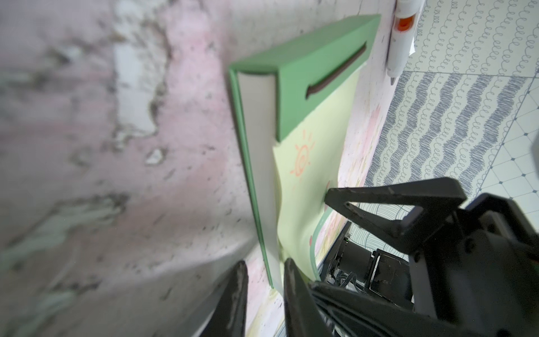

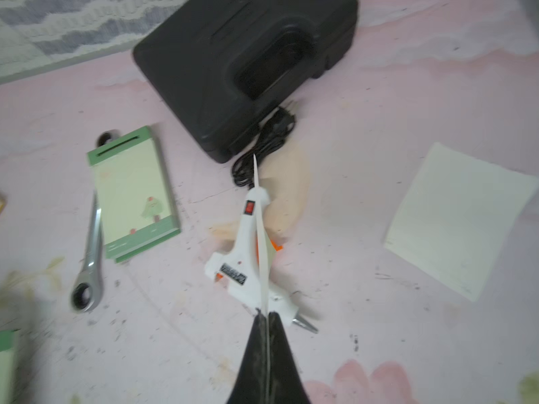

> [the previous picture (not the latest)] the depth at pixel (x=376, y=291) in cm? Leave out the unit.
33.3
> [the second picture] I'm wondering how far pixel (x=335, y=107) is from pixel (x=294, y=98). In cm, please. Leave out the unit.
5.5
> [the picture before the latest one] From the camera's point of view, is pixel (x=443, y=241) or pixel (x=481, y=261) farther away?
pixel (x=443, y=241)
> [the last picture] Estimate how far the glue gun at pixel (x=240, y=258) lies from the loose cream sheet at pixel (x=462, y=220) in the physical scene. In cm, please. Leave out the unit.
22.1
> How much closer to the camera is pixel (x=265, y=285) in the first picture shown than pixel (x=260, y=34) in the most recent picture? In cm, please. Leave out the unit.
11.7
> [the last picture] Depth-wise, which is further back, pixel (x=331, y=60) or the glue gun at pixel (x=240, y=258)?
pixel (x=331, y=60)
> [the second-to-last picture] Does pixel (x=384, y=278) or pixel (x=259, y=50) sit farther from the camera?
pixel (x=384, y=278)
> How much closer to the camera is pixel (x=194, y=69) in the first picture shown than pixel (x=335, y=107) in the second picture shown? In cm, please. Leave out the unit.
23.7
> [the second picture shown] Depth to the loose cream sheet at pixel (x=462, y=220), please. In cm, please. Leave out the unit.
22.7
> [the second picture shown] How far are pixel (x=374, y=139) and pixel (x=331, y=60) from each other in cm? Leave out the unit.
10.5
